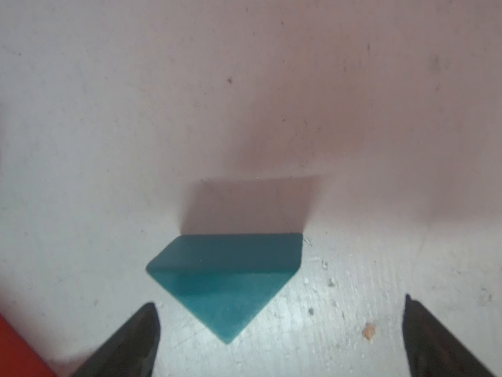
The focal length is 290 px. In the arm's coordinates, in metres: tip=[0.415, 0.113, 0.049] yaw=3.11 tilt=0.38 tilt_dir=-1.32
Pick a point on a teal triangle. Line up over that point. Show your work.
Teal triangle: pixel (223, 284)
Spot straight below the gripper: (296, 264)
Error right in the picture ≈ -0.023 m
Error up in the picture ≈ 0.006 m (measured parallel to the ground, though from here the point appears below the landing spot)
Picture right, in the arm's axes = (cos(yaw), sin(yaw)) = (cos(3.11), sin(3.11)) = (-1.000, 0.032)
Picture up, in the arm's axes = (-sin(yaw), cos(yaw)) = (-0.032, -1.000)
Move = error right × picture right + error up × picture up = -0.023 × (-1.000, 0.032) + 0.006 × (-0.032, -1.000) = (0.023, -0.007) m
Target = tip + move = (0.415, 0.113) + (0.023, -0.007) = (0.438, 0.106) m
Length of the move = √(0.023² + (-0.007)²) = 0.024 m
Already lined up (within 0.02 m)? 0.024 ≥ 0.02, so no
